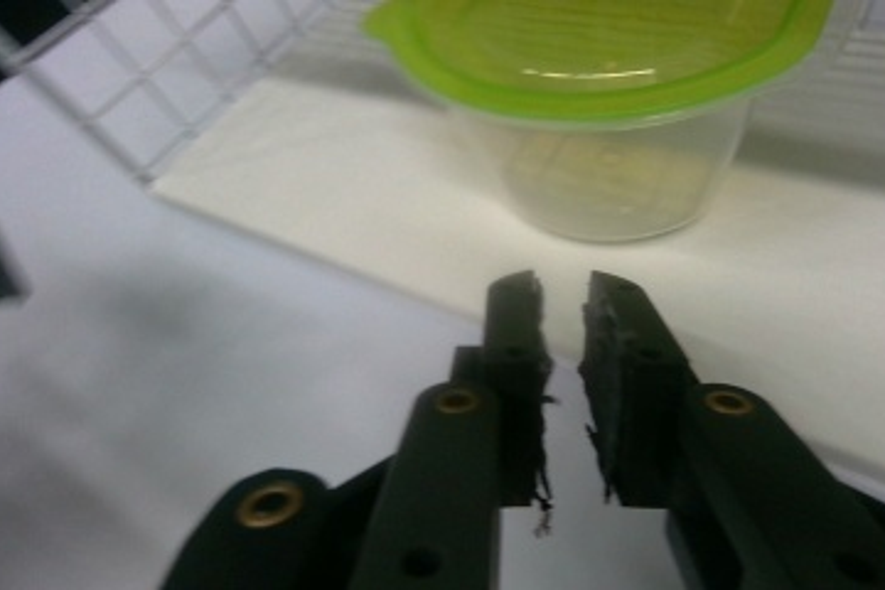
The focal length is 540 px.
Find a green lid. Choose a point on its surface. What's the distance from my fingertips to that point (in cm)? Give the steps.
Where the fingertips would meet: at (550, 325), depth ≈ 11.2 cm
Green lid: at (502, 50), depth ≈ 13.0 cm
Ahead = object depth - fingertip depth = 13.0 - 11.2 = 1.8 cm
Right of the fingertips ≈ -1.0 cm
Down from the fingertips ≈ -6.6 cm
Distance = √(ahead² + right² + down²) = √(1.8² + (-1.0)² + (-6.6)²) = 6.9 cm
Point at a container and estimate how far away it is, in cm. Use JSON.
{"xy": [554, 116], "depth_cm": 10.7}
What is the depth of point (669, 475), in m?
0.080
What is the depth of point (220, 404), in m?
0.172
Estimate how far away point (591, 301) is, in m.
0.118
